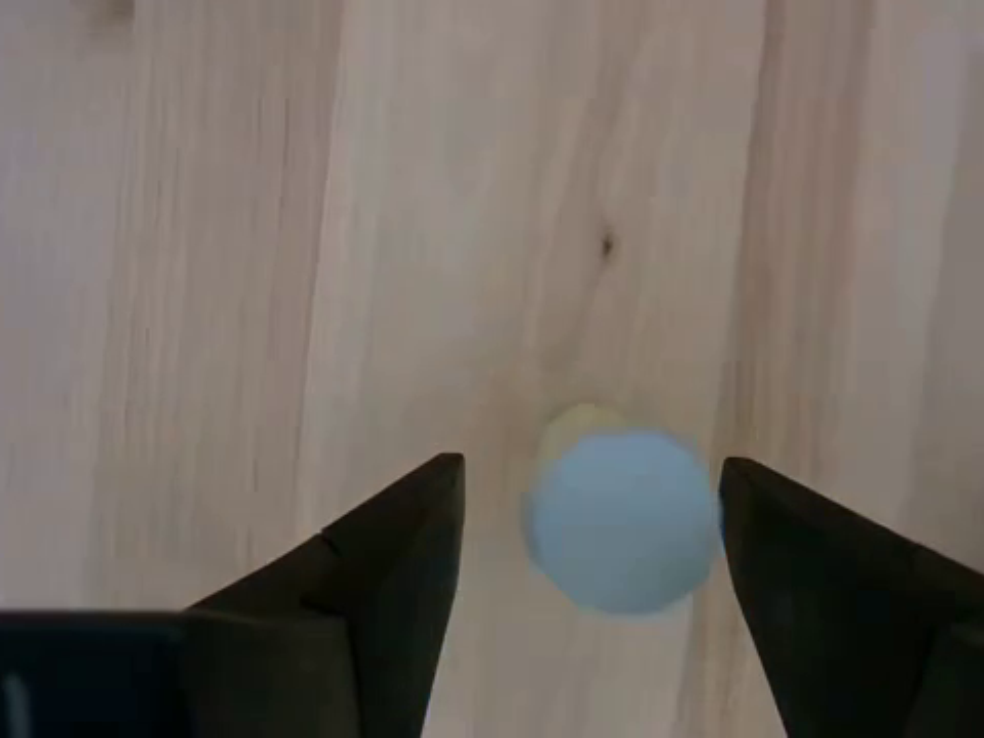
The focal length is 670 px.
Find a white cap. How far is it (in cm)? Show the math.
Pixel: (622, 519)
Opposite edges: (529, 490), (717, 539)
Size in pixels = sqrt((717 - 529)^2 + (539 - 490)^2) = 194 px
True size: about 2.8 cm
Distance = focal length * true size / size in pixels = 670 * 2.8 / 194 = 9.7 cm
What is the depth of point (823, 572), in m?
0.073
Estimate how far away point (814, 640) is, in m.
0.075
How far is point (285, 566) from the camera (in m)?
0.069
